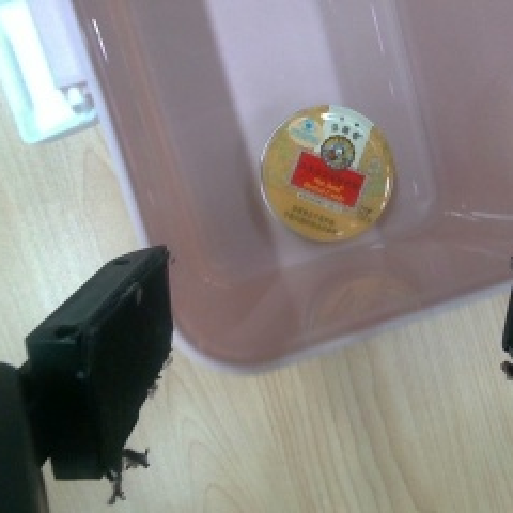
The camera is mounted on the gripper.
| the round gold candy tin width (real) (mm) | 69 |
| distance from camera to the round gold candy tin (mm) | 241 |
